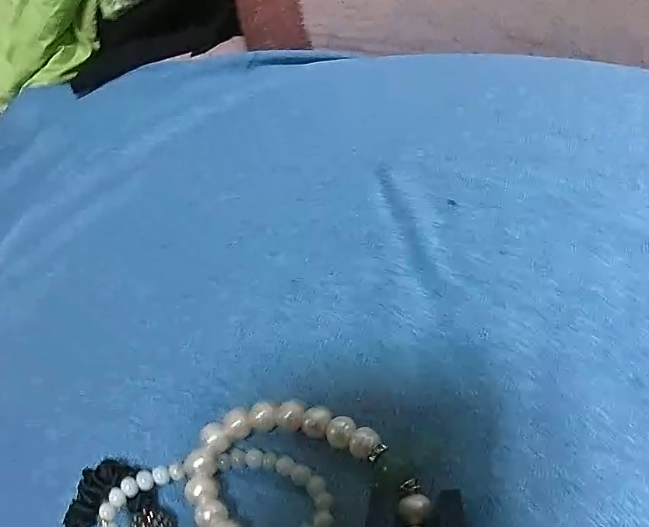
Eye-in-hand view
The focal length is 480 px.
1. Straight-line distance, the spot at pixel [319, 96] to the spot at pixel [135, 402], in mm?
238 mm
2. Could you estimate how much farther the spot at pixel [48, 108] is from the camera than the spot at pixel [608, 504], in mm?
427 mm
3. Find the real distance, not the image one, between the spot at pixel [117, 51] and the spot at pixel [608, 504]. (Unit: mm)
643 mm
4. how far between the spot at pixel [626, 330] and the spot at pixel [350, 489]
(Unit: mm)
101 mm
